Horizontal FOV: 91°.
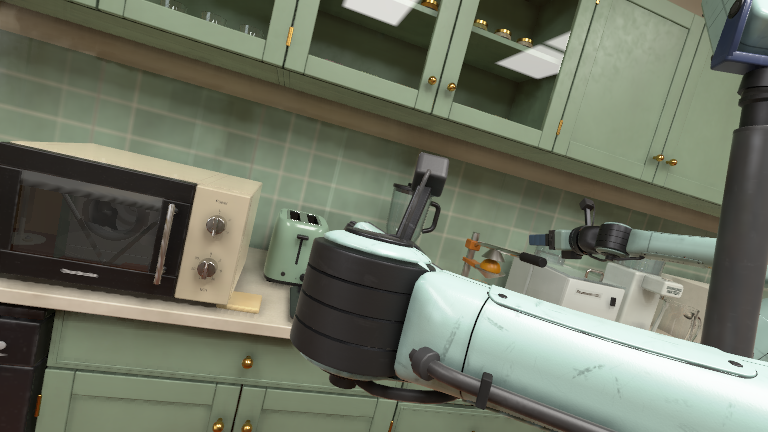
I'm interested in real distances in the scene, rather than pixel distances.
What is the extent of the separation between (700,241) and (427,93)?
0.766 m

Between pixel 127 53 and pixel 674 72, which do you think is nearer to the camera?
pixel 127 53

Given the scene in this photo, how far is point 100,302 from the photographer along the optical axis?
0.767 m

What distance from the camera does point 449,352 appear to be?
158mm

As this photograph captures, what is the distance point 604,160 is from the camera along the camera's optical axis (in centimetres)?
134.3

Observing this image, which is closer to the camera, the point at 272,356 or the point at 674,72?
the point at 272,356

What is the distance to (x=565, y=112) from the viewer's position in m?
1.275

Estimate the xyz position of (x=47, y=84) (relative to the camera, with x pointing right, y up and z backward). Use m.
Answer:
(-1.055, 0.412, -1.195)

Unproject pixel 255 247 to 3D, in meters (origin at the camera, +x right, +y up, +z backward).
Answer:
(-0.481, -0.118, -1.428)

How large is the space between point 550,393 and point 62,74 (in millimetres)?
1591

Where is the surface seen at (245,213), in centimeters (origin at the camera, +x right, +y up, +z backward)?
(-30.4, 0.5, -83.6)

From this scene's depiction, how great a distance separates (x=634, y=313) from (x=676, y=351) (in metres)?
1.770

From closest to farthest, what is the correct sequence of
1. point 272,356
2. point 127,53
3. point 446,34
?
1. point 272,356
2. point 446,34
3. point 127,53

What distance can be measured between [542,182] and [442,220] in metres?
0.489

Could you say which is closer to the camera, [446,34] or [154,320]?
[154,320]

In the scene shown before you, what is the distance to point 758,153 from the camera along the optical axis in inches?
18.72

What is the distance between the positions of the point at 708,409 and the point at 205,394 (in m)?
0.986

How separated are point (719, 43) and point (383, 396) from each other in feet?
2.100

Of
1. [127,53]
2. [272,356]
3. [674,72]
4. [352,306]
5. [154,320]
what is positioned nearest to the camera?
[352,306]

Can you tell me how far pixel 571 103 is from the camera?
127.5 centimetres

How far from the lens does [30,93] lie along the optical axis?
3.900 ft

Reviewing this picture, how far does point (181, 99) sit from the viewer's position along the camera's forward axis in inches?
50.73

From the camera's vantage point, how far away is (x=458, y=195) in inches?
62.42
